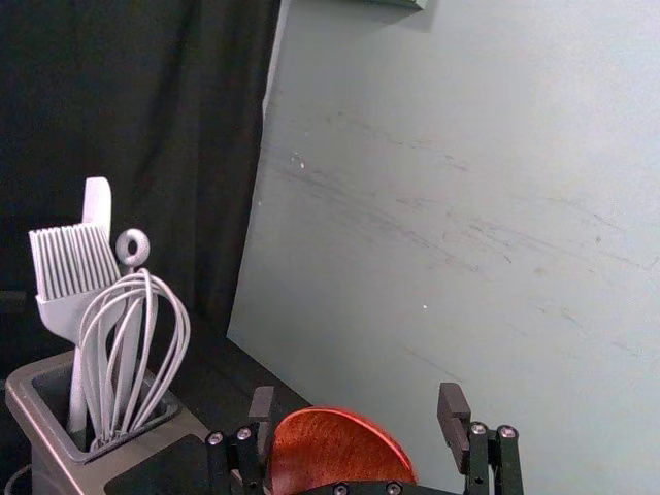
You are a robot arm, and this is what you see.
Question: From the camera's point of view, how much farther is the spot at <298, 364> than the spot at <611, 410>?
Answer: about 33.0 centimetres

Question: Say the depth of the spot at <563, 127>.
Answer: about 53.0 centimetres

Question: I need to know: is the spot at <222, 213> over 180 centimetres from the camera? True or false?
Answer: false

